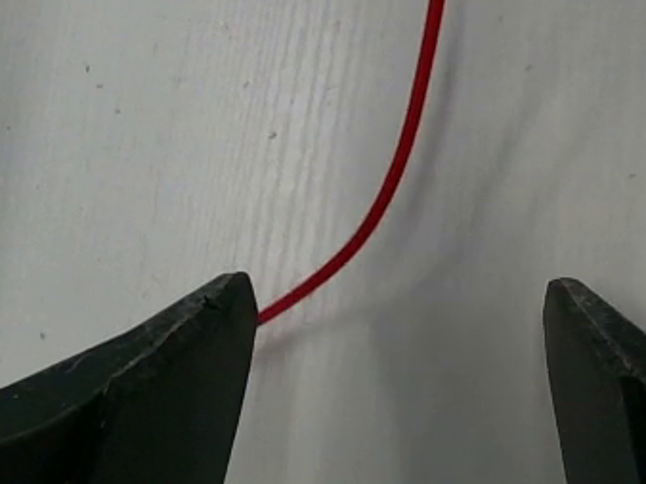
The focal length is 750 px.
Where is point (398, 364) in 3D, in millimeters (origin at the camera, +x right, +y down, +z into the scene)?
(18, 28, 174)

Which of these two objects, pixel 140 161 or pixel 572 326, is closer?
pixel 572 326

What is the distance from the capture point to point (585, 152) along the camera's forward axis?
16.0 cm

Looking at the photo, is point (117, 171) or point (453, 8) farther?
point (117, 171)

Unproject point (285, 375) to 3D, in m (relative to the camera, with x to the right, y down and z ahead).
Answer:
(-0.009, 0.032, 0.186)

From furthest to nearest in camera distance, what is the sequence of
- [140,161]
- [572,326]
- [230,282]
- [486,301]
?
[140,161] > [486,301] > [230,282] > [572,326]

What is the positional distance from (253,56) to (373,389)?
0.091m

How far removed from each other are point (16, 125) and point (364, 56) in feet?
0.365

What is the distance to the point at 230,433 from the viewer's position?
14.0 centimetres

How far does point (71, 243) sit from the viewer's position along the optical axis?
8.63 inches

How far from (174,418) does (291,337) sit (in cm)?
7.7

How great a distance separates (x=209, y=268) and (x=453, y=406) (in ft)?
0.238

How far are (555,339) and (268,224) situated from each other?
0.275 feet

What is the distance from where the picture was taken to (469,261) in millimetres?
169

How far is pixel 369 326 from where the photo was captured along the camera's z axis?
17.8 cm

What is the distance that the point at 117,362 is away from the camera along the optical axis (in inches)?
4.06

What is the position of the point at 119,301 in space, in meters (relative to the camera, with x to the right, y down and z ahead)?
(-0.054, 0.016, 0.210)

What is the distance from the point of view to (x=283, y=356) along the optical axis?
187 millimetres

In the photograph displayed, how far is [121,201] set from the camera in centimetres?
21.3

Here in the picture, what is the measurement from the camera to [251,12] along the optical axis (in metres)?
0.202

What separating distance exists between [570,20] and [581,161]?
3.3 centimetres

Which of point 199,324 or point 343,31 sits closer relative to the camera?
point 199,324

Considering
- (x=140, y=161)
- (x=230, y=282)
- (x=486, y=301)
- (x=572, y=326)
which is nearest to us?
(x=572, y=326)
